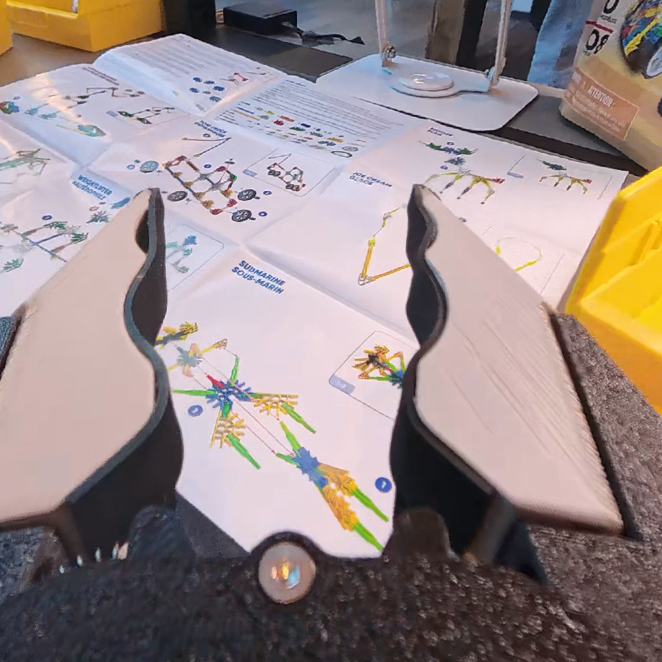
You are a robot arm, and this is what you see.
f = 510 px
| the point at column 167, row 215 range from camera | 367 millimetres. |
| distance the point at column 329, row 407 to the large unfolded instruction sheet seen at column 276, row 326 | 62 millimetres. |
| the large unfolded instruction sheet seen at column 276, row 326 range from camera | 296 millimetres. |
| the point at column 103, row 112 z-depth | 465 millimetres. |
| the point at column 409, row 17 → the point at column 198, row 99 length | 3554 millimetres. |
| far object the point at column 409, row 17 vs the point at column 569, row 264 | The point at column 409, row 17. |
| the point at column 198, row 99 z-depth | 514 millimetres. |
